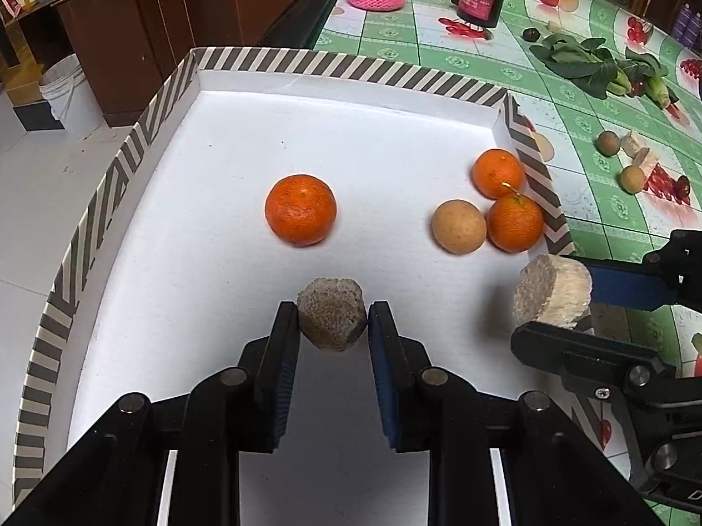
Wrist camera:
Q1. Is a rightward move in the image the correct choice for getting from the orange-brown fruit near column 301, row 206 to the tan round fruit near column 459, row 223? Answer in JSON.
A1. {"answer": "yes"}

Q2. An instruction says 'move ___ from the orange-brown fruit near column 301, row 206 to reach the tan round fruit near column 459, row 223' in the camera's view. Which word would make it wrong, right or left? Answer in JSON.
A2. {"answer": "left"}

